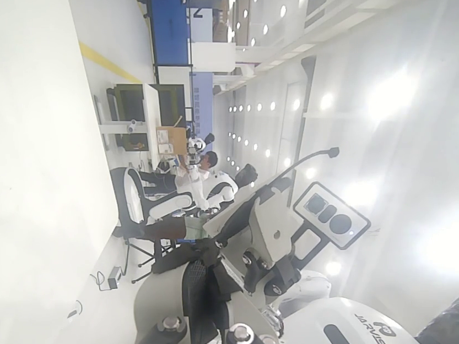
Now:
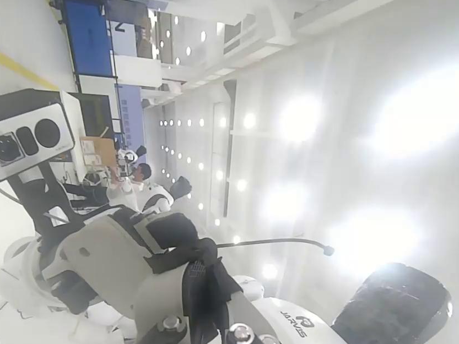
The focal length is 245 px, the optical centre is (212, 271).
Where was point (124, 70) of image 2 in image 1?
[199, 57]
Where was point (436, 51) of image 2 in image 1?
out of view
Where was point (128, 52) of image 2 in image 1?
[204, 37]
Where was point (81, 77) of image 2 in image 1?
[160, 68]
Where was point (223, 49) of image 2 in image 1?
[304, 22]
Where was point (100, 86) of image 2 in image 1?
[176, 75]
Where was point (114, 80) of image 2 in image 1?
[190, 68]
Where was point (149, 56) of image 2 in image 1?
[224, 40]
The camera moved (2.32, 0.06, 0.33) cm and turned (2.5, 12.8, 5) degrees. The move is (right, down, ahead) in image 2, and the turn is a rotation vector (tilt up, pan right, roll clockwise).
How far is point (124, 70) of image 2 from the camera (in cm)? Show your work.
In image 1: (199, 57)
Lens distortion: small
Without the rotation = (199, 57) rotated by (-2.5, -12.8, -5) degrees = (125, 70)
Parallax in x = 125 - 124 = 1 px, too small to triangulate
Depth ~ 490.9 cm
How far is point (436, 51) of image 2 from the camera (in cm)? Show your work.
In image 1: out of view, so can't triangulate
Depth ~ 173.2 cm
